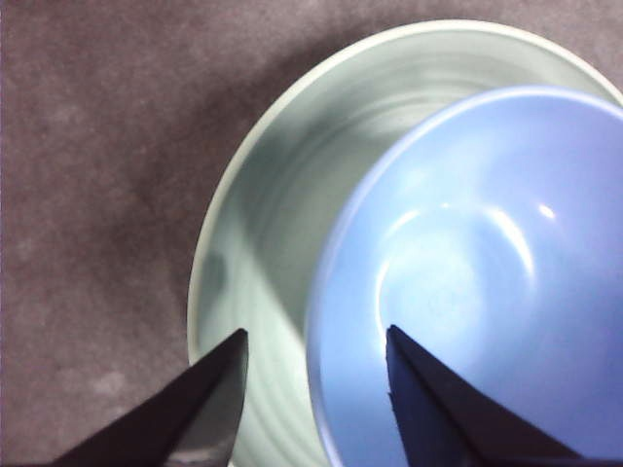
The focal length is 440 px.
front-most of the plate @ (264, 224), the bowl @ (467, 273)	plate
closest between the spot at (518, 185) and the spot at (241, 169)	spot at (241, 169)
sensor-to-spot at (516, 354) distance (inches)	7
closer one (the spot at (316, 401), the spot at (478, 381))	spot at (316, 401)
distance the bowl @ (467, 273) to the plate @ (264, 224) (inches)	3
the spot at (190, 137) camera depth (inches)	6
the spot at (131, 99) depth (from camera) (inches)	6
